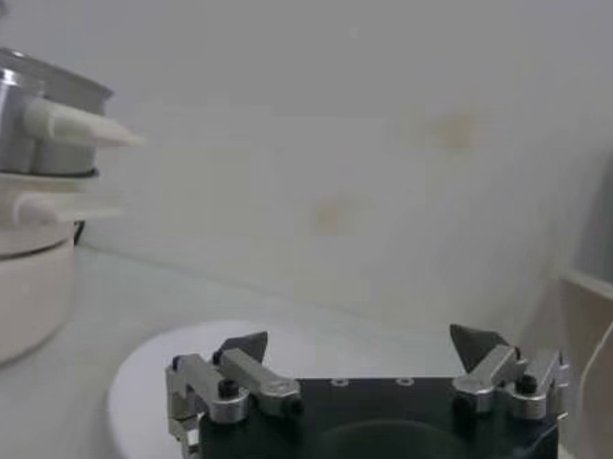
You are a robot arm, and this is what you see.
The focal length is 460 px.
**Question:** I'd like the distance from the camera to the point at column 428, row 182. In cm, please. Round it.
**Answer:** 69cm or so.

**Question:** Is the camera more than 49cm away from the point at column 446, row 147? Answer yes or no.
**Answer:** Yes.

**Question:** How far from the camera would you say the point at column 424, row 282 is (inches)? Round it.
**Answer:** Roughly 28in from the viewpoint.

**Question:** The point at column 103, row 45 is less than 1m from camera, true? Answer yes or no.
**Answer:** Yes.

